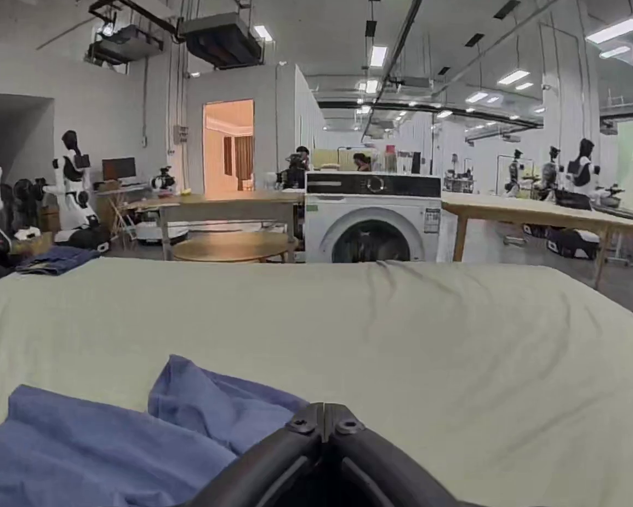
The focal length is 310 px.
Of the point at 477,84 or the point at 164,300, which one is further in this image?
the point at 477,84

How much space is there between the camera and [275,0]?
5726 millimetres

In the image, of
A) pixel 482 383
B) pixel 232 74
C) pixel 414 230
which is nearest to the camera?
pixel 482 383

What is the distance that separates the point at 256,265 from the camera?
943mm

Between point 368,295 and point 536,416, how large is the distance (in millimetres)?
441

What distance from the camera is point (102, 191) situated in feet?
13.52

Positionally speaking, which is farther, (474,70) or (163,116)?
(474,70)

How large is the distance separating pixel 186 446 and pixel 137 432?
0.213 ft

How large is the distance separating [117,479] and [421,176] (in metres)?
1.33

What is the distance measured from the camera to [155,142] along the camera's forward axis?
5402 millimetres

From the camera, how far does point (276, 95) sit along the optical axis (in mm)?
5794

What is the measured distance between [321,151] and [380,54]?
263.5 cm

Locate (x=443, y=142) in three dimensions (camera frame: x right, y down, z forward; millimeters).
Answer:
(3178, -2825, 7180)

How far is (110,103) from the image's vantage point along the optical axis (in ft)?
15.07

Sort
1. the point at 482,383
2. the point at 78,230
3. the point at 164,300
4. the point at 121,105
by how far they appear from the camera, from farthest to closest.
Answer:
the point at 121,105 → the point at 78,230 → the point at 164,300 → the point at 482,383

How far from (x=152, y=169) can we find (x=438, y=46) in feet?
27.15

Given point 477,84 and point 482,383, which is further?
point 477,84

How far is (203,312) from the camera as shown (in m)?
0.60

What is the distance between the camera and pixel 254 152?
609.1cm

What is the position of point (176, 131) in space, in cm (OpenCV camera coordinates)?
(-285.0, -250.2, 566.0)

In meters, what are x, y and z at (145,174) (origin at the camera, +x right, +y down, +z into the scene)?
(-3.399, -1.606, 5.514)

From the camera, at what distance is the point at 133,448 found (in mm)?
246

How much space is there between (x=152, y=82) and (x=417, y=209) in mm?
6252
